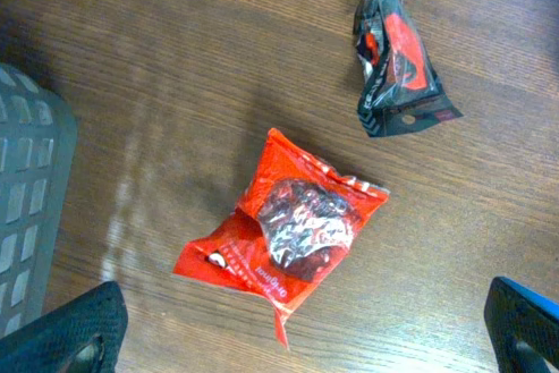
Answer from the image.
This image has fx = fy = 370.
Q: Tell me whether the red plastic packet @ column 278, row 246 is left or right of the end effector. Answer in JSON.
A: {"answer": "left"}
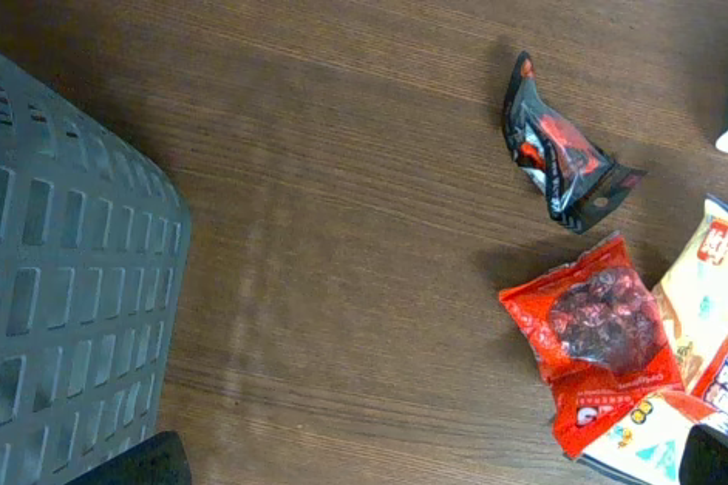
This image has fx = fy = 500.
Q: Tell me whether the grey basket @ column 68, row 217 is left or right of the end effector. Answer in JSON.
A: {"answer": "left"}
